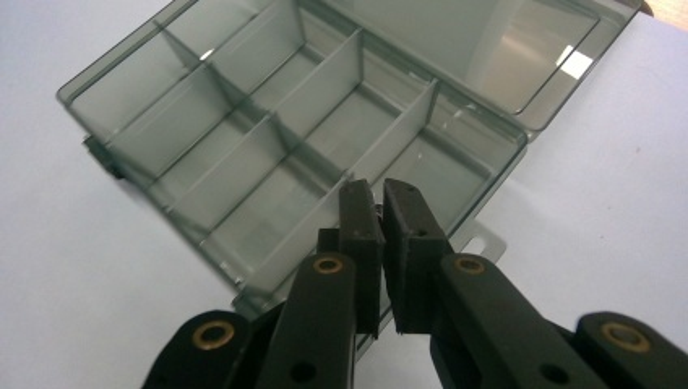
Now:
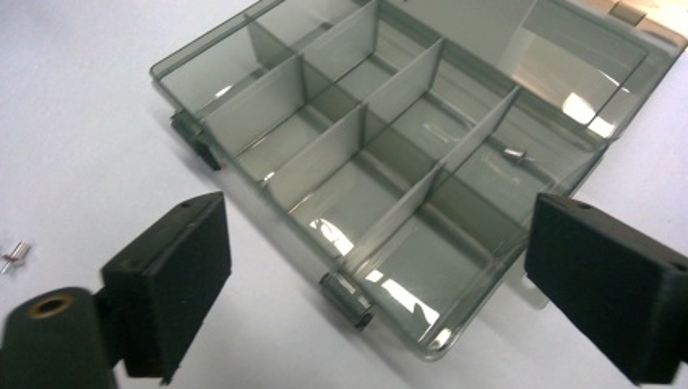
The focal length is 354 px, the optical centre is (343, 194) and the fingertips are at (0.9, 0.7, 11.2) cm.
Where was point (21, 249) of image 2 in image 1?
out of view
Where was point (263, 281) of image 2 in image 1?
[194, 300]
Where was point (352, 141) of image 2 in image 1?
[276, 148]
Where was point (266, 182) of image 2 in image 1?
[173, 207]
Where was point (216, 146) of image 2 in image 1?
[133, 168]
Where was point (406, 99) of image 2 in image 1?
[331, 98]
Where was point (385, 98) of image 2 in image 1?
[297, 104]
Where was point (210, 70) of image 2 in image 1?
[137, 80]
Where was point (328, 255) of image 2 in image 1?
[232, 281]
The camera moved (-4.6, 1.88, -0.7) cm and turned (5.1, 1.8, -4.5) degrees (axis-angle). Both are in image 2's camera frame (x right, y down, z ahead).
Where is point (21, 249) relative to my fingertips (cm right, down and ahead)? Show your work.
Same point in image 1: out of view, so can't triangulate
Estimated depth ≈ 18.6 cm
Right of the camera ≈ -17.1 cm
Down from the camera ≈ 2.9 cm
Offset = (right, down, depth) − fingertips = (-17.1, 2.9, 18.6) − (0.9, 0.7, 11.2) = (-18.0, 2.2, 7.4) cm
Between the fingers? no
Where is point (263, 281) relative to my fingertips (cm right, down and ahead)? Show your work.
Same point in image 1: (194, 300)
Lens distortion: small
Without the rotation = (194, 300) rotated by (-5.1, -1.8, 4.5) degrees = (166, 324)
Disparity in x = 166 − 263 = -97 px
Pixels from centre = 166 − 343 = -177 px
Depth = (focal length × move right − pixels from centre × move ahead) / disparity = (354 × (-4.6) − (-177) × (-0.7)) / (-97) = (-1628.4 − 123.9) / (-97) = -1752.3 / (-97) = 18.1 cm
Right of the camera = (x − centre x) × depth / focal length = (263 − 343) × 18.1 / 354 = -4.1 cm
Down from the camera = (y − centre y) × depth / focal length = (281 − 194) × 18.1 / 354 = 4.4 cm
Offset = (right, down, depth) − fingertips = (-4.1, 4.4, 18.1) − (0.9, 0.7, 11.2) = (-5.0, 3.7, 6.9) cm
Between the fingers? no
